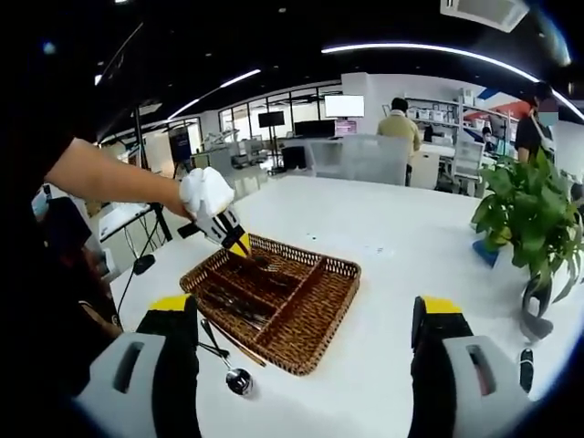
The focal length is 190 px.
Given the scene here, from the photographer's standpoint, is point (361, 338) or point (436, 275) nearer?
point (361, 338)

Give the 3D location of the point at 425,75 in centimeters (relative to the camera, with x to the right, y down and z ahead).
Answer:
(326.8, -366.7, 333.9)

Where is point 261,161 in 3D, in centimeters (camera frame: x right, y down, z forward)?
(-129.0, -162.9, 579.6)

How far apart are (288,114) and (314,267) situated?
6071 millimetres

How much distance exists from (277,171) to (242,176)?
941mm

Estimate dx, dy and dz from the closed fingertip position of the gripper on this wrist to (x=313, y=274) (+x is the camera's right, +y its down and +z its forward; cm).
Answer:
(1.2, 7.6, 27.1)

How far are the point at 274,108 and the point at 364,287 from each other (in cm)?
638.6

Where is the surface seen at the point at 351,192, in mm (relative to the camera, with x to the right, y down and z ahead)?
(236, -97, 905)

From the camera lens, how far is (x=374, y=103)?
14.319 feet

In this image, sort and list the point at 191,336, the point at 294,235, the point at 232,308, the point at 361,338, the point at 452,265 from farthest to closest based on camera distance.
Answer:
the point at 294,235
the point at 452,265
the point at 232,308
the point at 361,338
the point at 191,336

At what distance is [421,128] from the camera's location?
384.5 cm

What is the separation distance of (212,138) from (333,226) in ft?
18.870

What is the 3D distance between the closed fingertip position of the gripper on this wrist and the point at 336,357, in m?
0.233

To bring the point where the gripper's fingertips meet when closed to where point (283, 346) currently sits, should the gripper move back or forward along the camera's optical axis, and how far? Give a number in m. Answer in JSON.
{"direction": "forward", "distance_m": 0.151}

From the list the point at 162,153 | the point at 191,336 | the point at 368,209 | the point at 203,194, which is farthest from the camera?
the point at 162,153

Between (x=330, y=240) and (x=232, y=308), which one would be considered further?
(x=330, y=240)

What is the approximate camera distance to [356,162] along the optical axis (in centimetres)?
119.6

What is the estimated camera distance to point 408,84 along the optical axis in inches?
145.54

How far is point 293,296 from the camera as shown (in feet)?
1.116

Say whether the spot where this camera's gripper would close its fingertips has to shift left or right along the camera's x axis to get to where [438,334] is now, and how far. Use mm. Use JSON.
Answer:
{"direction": "right", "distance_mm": 48}

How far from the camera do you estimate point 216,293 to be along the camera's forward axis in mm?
396

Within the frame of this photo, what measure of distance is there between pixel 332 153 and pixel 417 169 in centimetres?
133.7

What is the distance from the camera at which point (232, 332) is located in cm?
28.0

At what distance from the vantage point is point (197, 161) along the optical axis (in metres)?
4.817

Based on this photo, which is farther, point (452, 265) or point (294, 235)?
point (294, 235)

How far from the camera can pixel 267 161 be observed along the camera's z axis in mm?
5834

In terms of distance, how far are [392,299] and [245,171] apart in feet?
17.701
